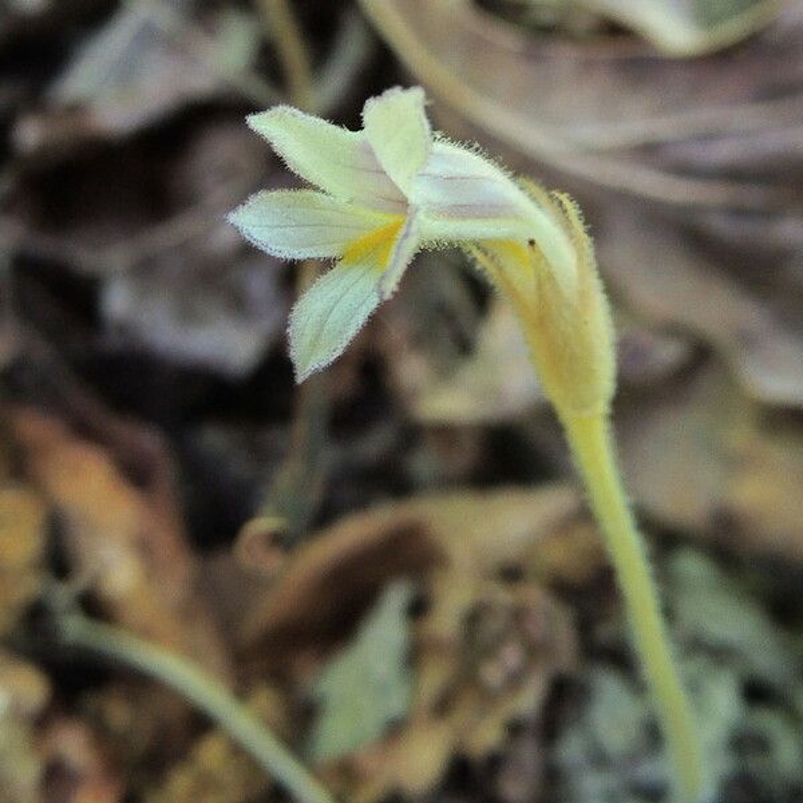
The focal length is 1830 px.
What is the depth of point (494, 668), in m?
0.130
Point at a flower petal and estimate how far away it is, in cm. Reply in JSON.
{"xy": [303, 224], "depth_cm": 9.4}
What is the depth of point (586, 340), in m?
0.101
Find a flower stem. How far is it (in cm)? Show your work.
Position in the image: (639, 597)
Edge pixels: (580, 415), (697, 800)
Apparent span = √((697 − 580)² + (800 − 415)²) = 402 px
True span ≈ 2.5 cm
Depth = focal length × true span ÷ apparent span = 1830 × 2.5 ÷ 402 = 11.4 cm
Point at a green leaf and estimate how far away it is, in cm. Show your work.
Position in the image: (366, 680)
Edge pixels: (327, 760), (410, 584)
Apparent span = √((410 − 327)² + (760 − 584)²) = 195 px
True span ≈ 1.4 cm
Depth = focal length × true span ÷ apparent span = 1830 × 1.4 ÷ 195 = 13.1 cm
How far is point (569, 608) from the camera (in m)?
0.135
